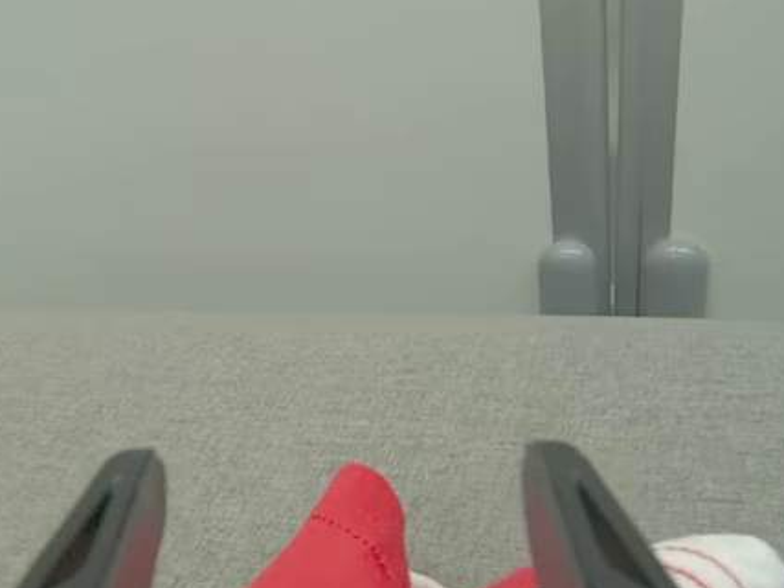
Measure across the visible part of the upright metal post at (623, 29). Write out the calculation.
Actual size: about 7.7 cm
Edge pixels: (539, 32), (682, 28)
Size in pixels = sqrt((682 - 539)^2 + (32 - 28)^2) = 143 px
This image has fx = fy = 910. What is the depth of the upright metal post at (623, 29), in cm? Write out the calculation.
Distance = focal length * actual size / size in pixels = 910 * 7.7 / 143 = 49.0 cm
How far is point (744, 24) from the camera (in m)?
0.484
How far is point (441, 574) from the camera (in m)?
0.232
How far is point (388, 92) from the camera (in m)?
0.578
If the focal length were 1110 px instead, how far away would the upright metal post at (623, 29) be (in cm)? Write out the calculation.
Distance = focal length * actual size / size in pixels = 1110 * 7.7 / 143 = 59.8 cm
